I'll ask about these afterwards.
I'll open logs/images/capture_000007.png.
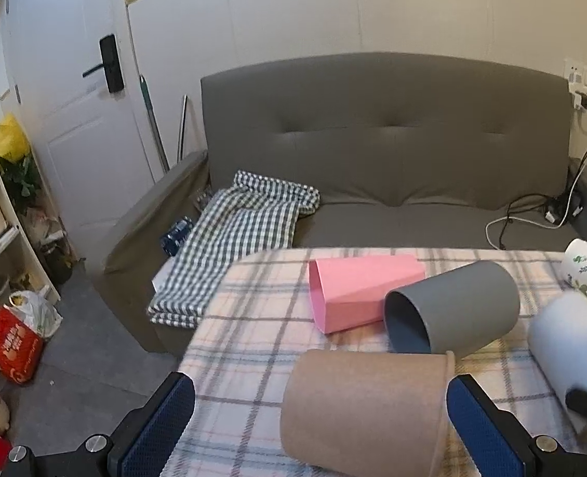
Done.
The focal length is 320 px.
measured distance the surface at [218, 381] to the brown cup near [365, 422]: 15.4 cm
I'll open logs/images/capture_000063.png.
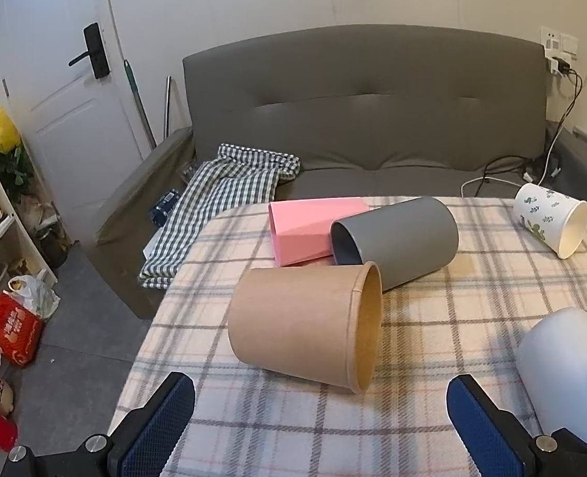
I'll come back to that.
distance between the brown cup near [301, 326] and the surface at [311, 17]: 100.1 cm
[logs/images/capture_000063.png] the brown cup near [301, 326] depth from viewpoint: 17.6 cm
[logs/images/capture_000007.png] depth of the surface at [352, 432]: 13.1 cm
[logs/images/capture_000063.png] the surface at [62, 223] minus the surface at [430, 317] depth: 132.8 cm
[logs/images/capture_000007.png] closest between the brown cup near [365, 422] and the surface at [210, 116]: the brown cup near [365, 422]
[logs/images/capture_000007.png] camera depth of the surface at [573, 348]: 15.2 cm
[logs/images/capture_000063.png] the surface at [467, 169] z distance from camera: 86.9 cm
